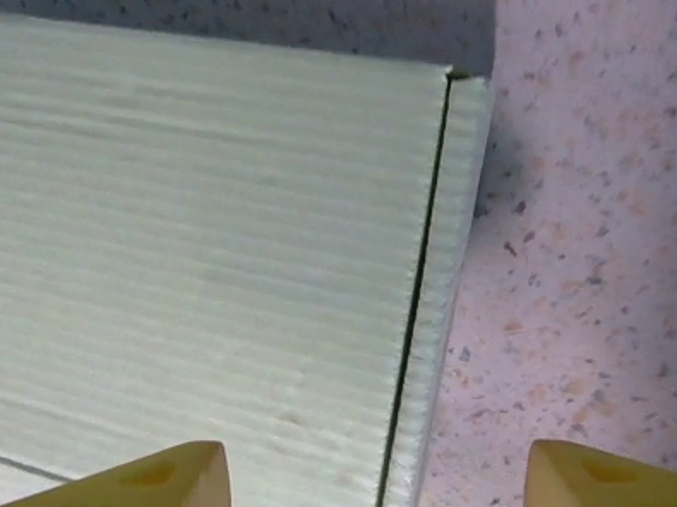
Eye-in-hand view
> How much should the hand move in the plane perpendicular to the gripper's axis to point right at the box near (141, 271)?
0.049 meters left and 0.001 meters up
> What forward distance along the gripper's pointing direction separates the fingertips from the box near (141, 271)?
0.055 meters
